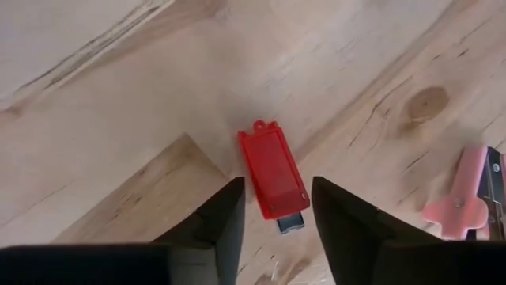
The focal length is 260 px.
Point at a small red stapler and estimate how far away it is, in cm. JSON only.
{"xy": [273, 176], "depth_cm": 10.1}
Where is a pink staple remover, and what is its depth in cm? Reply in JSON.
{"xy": [466, 201], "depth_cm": 13.0}
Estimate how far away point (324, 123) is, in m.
0.122
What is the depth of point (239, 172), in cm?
11.6
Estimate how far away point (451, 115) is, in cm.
13.7
